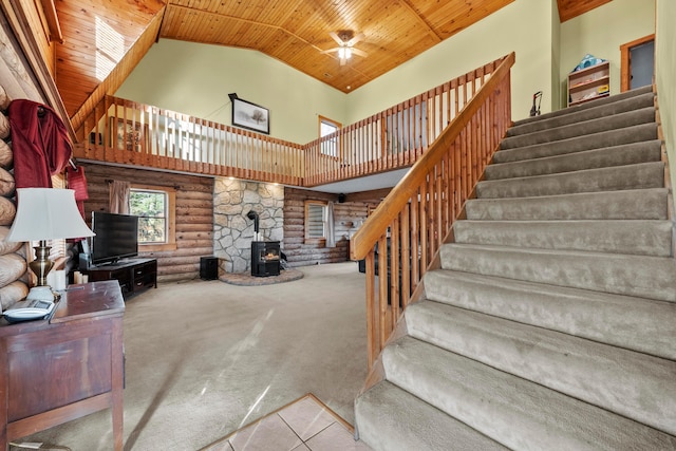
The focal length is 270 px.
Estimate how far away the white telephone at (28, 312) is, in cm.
126.8
